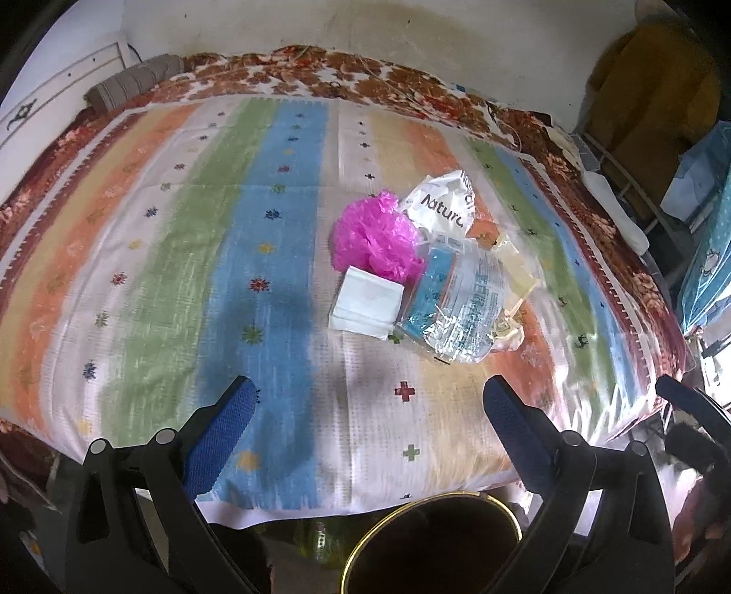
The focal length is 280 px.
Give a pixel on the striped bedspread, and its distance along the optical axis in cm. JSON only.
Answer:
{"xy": [183, 238], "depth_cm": 29.4}

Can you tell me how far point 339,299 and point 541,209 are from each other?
1.962 feet

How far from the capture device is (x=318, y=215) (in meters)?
0.367

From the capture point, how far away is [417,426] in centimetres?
24.4

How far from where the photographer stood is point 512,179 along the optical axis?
63.0cm

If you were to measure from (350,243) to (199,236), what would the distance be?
19.7 cm

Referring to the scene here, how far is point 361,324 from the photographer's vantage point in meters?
0.281

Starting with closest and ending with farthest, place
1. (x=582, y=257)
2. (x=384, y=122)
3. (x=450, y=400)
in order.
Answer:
(x=450, y=400)
(x=582, y=257)
(x=384, y=122)

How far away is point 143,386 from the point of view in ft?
0.644

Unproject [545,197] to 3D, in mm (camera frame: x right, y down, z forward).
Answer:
(500, -298, 644)

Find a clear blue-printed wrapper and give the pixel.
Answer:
[457,304]

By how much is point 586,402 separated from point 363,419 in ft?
1.167

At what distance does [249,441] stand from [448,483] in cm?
20.0

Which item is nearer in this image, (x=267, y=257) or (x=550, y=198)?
(x=267, y=257)

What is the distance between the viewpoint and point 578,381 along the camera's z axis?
333 mm

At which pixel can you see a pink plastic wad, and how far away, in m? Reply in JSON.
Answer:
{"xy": [373, 240], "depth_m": 0.294}

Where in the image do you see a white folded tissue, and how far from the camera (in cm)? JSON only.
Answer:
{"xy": [366, 304], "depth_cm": 28.2}

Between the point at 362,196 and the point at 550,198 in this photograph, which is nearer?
the point at 362,196

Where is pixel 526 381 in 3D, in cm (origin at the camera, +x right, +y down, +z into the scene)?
(19.7, 9.9, 30.5)

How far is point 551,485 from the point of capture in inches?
2.14

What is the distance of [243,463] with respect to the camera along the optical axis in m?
0.193

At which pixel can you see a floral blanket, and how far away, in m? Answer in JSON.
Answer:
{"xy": [366, 82], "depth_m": 0.731}

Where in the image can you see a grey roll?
[128,85]
